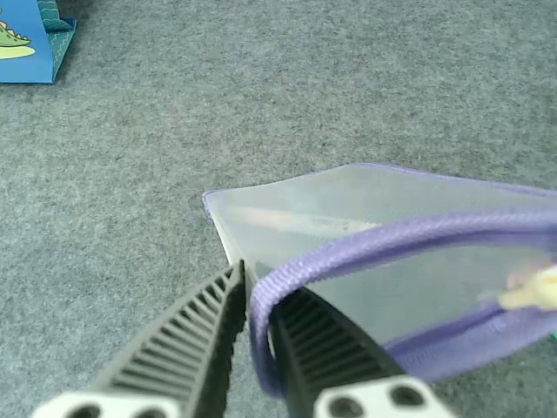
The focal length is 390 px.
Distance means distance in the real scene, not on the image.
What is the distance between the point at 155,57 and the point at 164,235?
180 millimetres

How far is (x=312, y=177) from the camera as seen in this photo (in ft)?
1.005

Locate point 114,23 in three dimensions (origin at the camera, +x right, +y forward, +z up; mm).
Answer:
(-162, 394, 186)

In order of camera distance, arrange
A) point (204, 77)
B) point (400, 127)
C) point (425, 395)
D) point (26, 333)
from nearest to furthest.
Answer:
point (425, 395) < point (26, 333) < point (400, 127) < point (204, 77)

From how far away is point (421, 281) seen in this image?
25.4 centimetres

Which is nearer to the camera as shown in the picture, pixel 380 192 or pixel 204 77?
pixel 380 192

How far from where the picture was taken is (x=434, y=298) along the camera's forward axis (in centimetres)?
24.8

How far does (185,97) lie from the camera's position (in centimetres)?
35.3

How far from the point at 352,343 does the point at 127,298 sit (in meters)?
0.232

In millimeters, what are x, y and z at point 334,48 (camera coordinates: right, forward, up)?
(53, 365, 149)

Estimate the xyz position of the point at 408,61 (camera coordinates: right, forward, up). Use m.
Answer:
(0.118, 0.354, 0.133)

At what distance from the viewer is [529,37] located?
1.165 feet

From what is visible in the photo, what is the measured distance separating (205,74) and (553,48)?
313 mm

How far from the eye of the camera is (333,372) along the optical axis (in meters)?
0.087

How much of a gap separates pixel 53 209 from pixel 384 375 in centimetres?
31.2

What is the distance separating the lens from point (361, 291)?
0.829 feet

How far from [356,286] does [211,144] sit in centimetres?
16.9

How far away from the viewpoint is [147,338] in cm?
9.6

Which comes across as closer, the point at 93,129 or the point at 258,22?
the point at 93,129

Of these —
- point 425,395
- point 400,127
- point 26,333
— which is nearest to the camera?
point 425,395

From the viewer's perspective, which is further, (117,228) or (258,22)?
(258,22)

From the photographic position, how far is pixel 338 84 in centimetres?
34.9

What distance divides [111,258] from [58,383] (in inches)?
3.55
